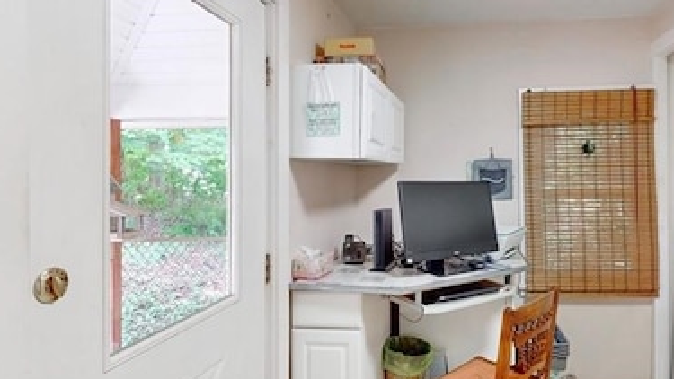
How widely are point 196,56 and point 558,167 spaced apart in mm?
2133

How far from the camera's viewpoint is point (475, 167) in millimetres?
2610

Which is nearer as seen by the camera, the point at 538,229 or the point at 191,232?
the point at 191,232

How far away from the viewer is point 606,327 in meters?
2.37

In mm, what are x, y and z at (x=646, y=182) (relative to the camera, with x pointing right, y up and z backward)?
(1929, 42, -2254)

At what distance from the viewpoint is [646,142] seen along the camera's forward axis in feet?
7.39

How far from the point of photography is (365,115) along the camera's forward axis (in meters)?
1.85

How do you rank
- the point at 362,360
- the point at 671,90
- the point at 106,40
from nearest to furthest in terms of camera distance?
the point at 106,40, the point at 362,360, the point at 671,90

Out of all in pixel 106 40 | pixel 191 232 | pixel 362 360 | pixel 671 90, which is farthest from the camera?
pixel 671 90

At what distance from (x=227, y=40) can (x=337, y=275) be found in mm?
1056

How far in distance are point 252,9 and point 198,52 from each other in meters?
0.35

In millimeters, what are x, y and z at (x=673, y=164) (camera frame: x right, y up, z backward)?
(2106, 155, -2229)

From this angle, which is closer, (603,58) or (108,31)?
(108,31)

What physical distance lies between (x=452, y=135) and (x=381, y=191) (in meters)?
0.60

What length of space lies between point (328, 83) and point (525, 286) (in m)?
1.75

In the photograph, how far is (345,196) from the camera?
269 centimetres

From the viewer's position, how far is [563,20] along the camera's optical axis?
2422mm

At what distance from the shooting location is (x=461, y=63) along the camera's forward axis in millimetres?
2645

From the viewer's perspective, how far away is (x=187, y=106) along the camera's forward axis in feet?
4.29

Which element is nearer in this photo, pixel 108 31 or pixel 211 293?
pixel 108 31

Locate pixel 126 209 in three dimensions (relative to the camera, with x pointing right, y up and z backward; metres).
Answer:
(-0.47, -0.04, -1.11)

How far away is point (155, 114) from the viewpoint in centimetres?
121

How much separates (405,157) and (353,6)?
986 mm
